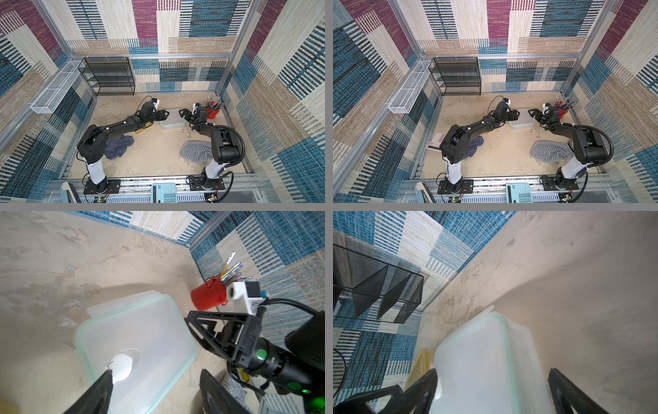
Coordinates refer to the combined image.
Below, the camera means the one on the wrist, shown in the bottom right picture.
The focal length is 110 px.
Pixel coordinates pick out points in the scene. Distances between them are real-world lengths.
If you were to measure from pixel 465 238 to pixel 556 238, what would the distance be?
0.290 metres

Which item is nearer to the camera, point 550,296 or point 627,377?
point 627,377

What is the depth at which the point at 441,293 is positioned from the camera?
1.806 feet

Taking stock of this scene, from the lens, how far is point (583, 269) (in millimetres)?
144

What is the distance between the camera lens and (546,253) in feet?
0.612

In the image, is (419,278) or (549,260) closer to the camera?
(549,260)

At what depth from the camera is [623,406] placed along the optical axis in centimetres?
9.9

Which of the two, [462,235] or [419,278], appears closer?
[462,235]

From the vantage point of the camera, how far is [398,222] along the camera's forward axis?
1.063ft

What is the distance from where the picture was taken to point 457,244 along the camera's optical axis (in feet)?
1.256

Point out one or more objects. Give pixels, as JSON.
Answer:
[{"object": "amber lunch box", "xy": [419, 365]}]

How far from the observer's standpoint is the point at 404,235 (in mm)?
356

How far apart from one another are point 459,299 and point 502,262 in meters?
0.193

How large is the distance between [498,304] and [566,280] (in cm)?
12.5

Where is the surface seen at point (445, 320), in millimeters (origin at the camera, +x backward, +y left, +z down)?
(-433, 184, 31)

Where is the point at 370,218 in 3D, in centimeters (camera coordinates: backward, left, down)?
(-31.2, 33.9, -23.7)

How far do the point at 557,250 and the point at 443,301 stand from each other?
17.88 inches

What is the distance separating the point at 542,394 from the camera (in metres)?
0.145
